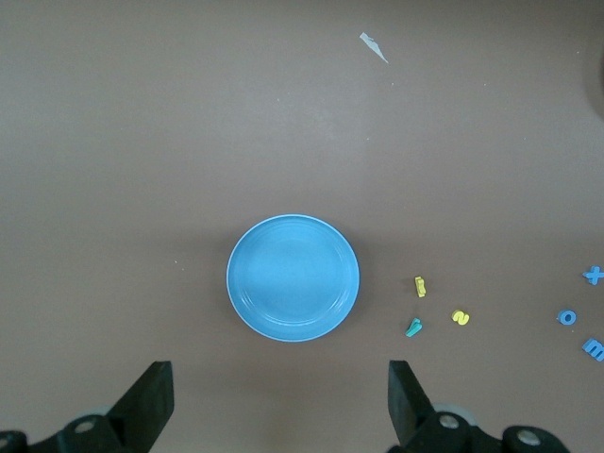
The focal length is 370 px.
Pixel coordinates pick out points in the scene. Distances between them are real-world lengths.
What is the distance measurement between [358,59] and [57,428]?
0.77 m

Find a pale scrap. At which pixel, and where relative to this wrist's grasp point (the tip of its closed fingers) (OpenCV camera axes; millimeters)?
[373, 44], offset (108, -328, 356)

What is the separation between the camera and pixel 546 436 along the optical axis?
0.09 m

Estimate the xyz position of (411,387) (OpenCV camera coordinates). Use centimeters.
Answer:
(3.6, 5.4, 12.5)

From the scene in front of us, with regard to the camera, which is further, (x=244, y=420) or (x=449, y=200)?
(x=244, y=420)

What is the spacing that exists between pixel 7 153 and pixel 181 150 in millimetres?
260

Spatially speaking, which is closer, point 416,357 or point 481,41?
point 481,41

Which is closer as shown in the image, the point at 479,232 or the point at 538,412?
the point at 479,232

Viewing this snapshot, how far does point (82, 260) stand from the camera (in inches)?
22.29

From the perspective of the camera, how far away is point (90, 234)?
560 mm

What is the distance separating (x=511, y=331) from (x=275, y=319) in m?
0.39

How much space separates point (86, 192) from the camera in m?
0.55

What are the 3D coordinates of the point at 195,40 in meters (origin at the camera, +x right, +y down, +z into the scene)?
(-0.155, -0.271, 0.517)

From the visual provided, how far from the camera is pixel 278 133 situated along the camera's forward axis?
21.20 inches

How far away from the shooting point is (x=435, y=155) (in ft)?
1.79

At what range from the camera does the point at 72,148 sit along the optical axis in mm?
539

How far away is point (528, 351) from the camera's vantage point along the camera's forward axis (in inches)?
23.50

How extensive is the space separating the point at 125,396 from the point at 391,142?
19.59 inches
